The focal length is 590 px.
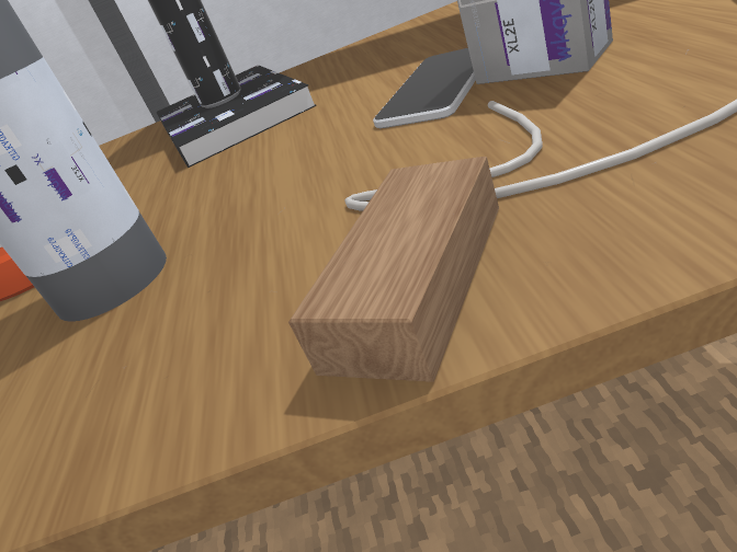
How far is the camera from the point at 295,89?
634 millimetres

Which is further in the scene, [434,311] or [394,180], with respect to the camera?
[394,180]

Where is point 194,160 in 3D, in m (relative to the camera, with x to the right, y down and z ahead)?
(-0.183, -0.122, 0.617)

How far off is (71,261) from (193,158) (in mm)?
261

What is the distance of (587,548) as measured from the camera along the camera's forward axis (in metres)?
0.78

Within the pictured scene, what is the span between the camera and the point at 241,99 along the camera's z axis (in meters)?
0.68

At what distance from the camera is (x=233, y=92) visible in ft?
2.27

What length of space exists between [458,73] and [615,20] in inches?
6.01

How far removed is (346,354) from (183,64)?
53.5cm

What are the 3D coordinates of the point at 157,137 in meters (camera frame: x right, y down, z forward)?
(-0.279, -0.183, 0.773)

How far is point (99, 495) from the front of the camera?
259 millimetres

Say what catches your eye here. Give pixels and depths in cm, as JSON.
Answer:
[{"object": "block", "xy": [400, 275], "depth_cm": 25.6}, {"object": "book", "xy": [236, 115], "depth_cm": 62.7}, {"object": "phone", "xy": [430, 91], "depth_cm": 53.0}]

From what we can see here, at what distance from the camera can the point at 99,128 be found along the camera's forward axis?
255.0 centimetres

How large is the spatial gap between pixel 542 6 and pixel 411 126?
134mm

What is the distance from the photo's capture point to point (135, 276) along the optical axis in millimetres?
408

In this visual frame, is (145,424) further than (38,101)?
No

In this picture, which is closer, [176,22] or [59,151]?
[59,151]

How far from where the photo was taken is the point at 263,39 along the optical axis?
8.945 ft
